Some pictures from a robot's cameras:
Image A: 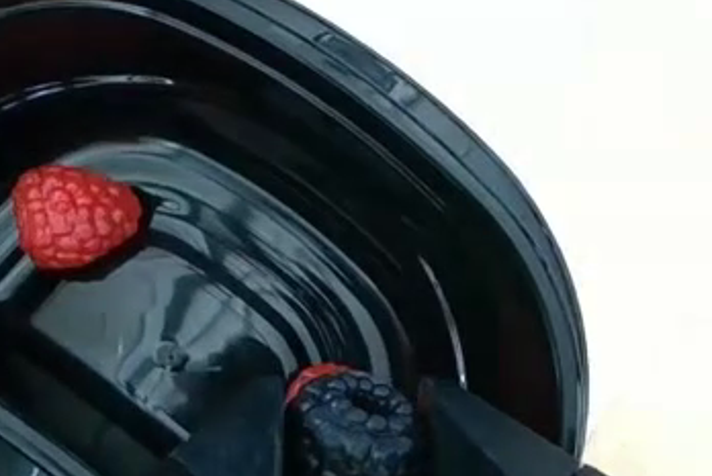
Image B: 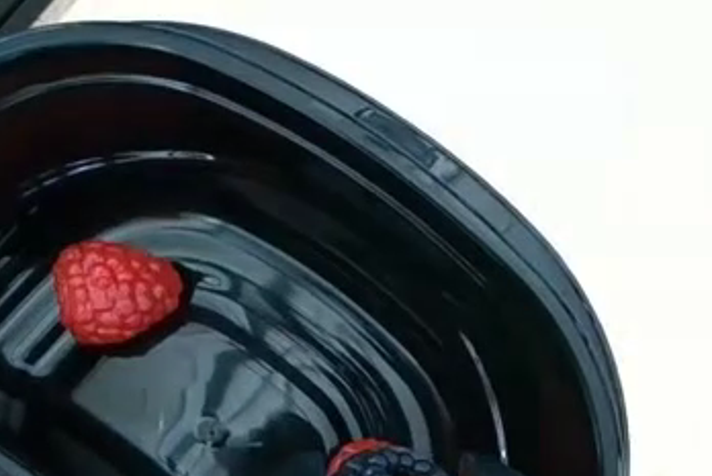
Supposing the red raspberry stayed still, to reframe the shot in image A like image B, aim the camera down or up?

Up.

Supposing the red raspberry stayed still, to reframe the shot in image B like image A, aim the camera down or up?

Down.

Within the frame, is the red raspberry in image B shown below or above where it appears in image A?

Below.

